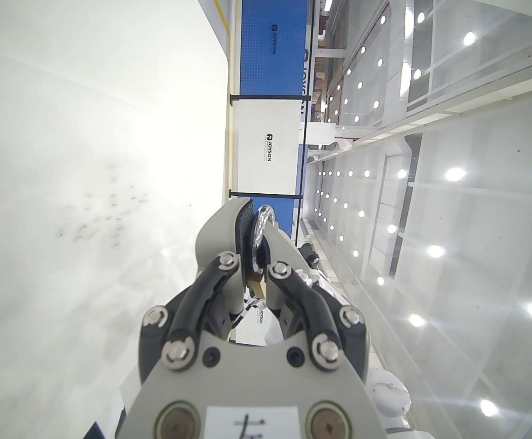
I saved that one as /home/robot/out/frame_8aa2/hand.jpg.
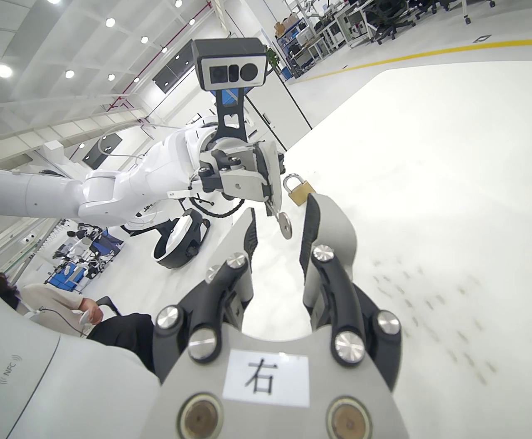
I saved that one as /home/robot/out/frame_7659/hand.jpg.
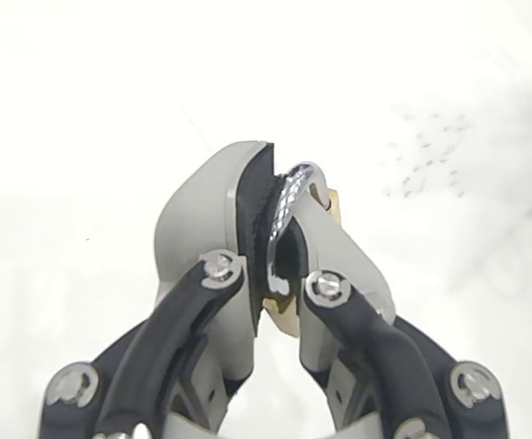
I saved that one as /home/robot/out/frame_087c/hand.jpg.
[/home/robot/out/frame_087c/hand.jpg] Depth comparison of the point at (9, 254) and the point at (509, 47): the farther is the point at (509, 47).
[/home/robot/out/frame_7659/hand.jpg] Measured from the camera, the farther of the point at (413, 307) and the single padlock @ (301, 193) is the single padlock @ (301, 193).
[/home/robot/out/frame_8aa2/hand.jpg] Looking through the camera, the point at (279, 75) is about 2.78 metres away.
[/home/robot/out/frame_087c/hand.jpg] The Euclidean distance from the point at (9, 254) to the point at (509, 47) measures 0.48 metres.
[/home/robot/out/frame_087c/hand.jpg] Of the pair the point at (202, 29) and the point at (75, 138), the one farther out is the point at (202, 29).
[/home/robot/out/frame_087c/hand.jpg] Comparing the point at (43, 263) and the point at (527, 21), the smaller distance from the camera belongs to the point at (43, 263).
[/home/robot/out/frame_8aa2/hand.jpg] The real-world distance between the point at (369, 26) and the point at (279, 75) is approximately 10.76 metres.
